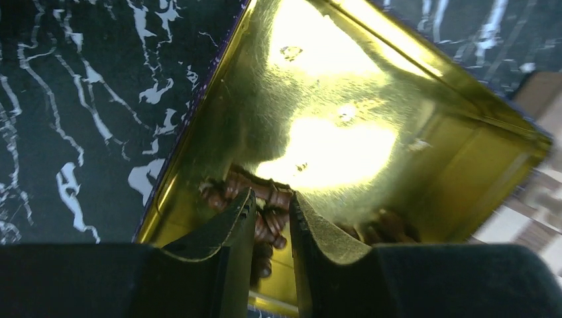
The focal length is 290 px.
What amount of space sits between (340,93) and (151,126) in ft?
0.391

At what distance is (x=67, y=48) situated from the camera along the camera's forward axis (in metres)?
0.157

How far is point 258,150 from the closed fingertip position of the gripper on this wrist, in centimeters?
4.4

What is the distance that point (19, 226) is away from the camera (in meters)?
0.198

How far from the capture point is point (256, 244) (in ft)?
0.641

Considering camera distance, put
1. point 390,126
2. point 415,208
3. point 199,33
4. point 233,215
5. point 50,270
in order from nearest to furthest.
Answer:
1. point 50,270
2. point 233,215
3. point 199,33
4. point 390,126
5. point 415,208

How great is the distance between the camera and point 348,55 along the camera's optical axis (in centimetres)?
16.7

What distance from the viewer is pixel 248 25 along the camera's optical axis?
15.6 cm

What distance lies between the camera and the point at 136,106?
0.566 ft

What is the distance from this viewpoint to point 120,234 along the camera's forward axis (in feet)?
0.678

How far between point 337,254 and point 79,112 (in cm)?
17.6

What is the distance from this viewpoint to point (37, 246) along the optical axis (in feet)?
0.110

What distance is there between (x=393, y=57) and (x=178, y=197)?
6.38 inches

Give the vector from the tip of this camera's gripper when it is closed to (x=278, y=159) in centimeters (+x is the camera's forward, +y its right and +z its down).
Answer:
(3.9, 0.4, -1.9)

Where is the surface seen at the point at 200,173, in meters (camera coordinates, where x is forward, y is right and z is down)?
(0.188, -0.049, 0.008)

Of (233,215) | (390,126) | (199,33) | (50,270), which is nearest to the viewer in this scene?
(50,270)

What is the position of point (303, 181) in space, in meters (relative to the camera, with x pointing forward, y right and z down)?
(0.195, 0.019, 0.013)

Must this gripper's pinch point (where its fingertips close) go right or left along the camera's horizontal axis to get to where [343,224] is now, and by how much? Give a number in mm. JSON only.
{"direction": "right", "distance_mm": 52}

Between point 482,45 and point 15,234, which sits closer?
point 482,45

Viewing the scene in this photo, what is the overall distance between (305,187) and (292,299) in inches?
3.04

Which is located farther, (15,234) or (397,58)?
(15,234)

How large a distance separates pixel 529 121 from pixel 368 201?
0.101 m

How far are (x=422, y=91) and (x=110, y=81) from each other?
18.9cm

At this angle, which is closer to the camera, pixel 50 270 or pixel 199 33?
pixel 50 270

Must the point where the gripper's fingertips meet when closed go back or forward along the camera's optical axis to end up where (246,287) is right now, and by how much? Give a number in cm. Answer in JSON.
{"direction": "back", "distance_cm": 3.6}

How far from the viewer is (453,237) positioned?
17.2 centimetres

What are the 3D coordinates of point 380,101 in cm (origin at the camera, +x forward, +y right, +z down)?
(17.9, 6.6, -3.8)
